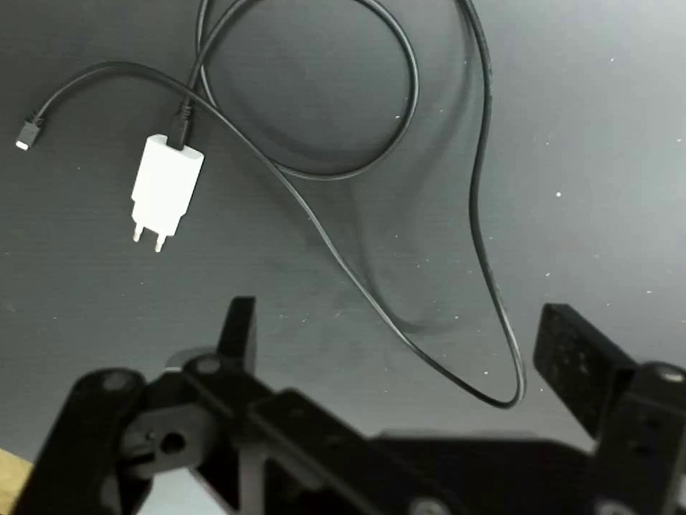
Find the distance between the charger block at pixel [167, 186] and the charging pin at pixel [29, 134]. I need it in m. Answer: 0.111 metres
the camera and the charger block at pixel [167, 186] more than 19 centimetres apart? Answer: yep
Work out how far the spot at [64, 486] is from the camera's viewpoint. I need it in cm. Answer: 7.7 centimetres
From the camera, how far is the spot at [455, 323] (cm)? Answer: 41.6 centimetres
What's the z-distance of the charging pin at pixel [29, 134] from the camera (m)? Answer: 0.374 metres
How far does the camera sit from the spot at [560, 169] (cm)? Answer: 36.2 centimetres
